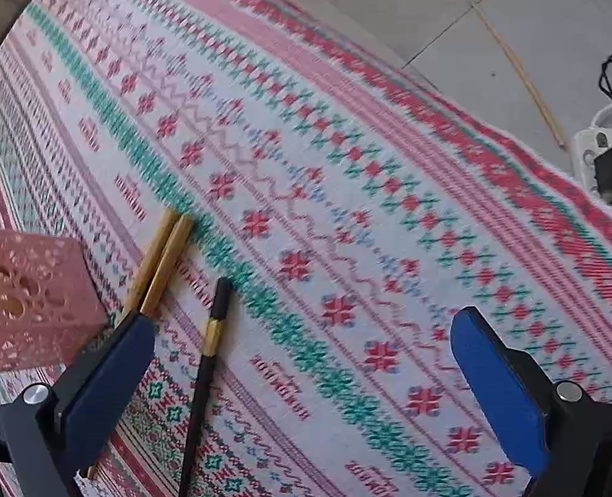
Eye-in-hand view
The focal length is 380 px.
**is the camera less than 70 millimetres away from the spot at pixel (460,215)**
no

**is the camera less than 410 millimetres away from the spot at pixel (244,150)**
yes

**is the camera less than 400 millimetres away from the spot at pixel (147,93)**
yes

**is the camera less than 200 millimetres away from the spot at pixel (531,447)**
yes

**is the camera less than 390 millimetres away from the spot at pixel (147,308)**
yes

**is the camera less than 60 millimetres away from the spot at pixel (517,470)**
no

